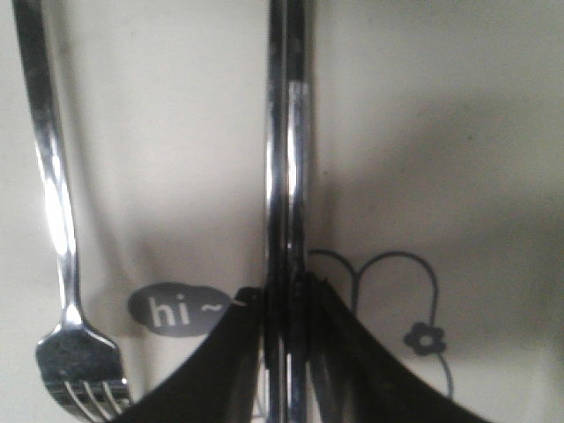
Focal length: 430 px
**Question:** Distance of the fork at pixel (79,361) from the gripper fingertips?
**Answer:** roughly 2.3 in

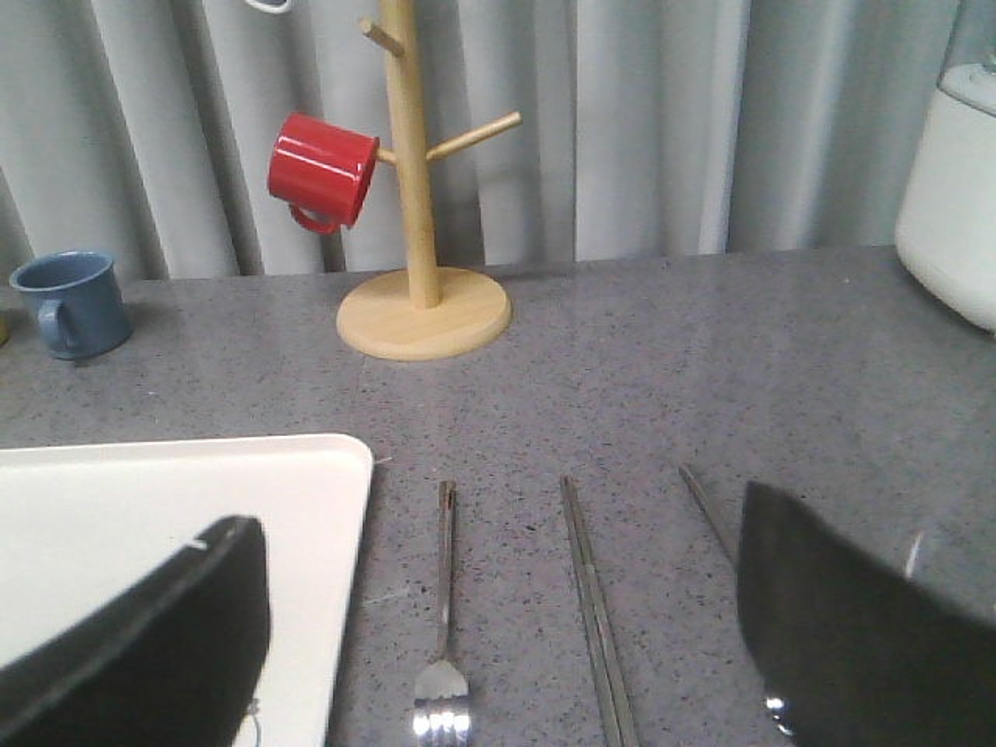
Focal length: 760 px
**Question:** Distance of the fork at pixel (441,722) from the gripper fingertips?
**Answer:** roughly 10.3 in

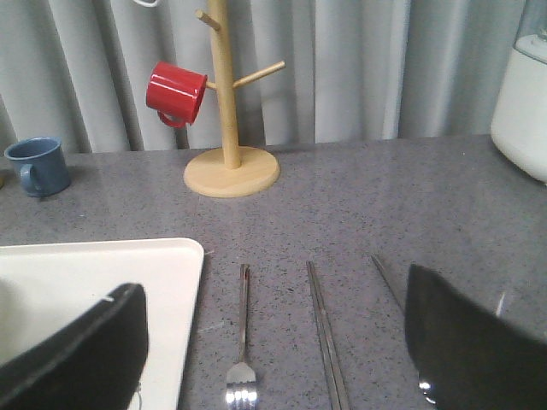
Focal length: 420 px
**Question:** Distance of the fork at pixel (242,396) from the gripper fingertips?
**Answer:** roughly 10.3 in

